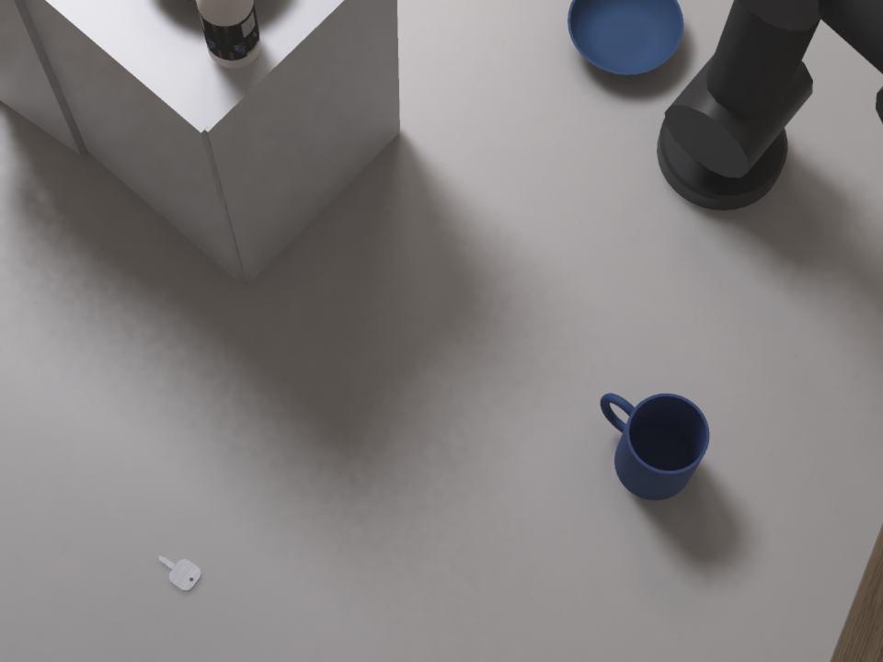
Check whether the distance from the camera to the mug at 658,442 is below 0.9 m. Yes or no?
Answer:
no
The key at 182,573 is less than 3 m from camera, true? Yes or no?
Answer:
yes
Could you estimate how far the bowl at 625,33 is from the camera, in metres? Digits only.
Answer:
2.01
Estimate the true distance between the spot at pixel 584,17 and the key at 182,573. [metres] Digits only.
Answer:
0.75
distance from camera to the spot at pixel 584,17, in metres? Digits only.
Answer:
2.00
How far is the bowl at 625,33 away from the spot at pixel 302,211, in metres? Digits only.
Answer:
0.43
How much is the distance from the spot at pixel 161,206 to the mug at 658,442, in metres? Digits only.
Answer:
0.58
